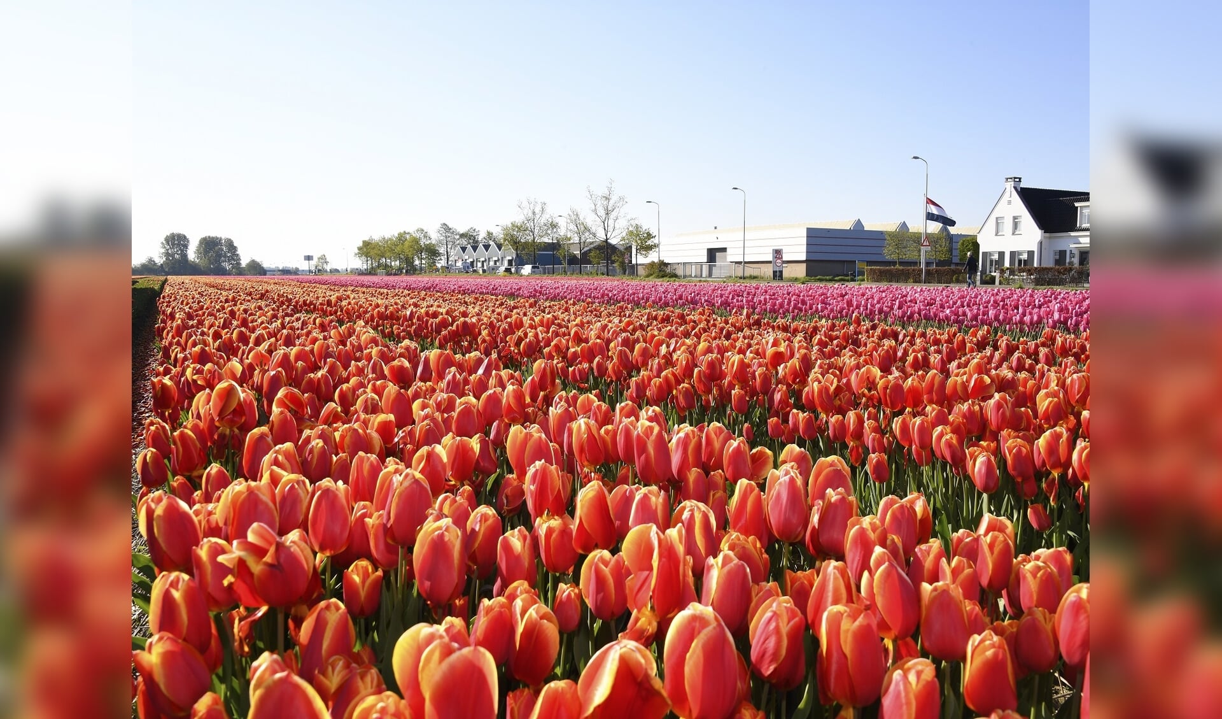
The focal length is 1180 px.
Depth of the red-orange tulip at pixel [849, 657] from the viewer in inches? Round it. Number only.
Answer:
30
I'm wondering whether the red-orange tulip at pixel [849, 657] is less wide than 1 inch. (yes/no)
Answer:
no
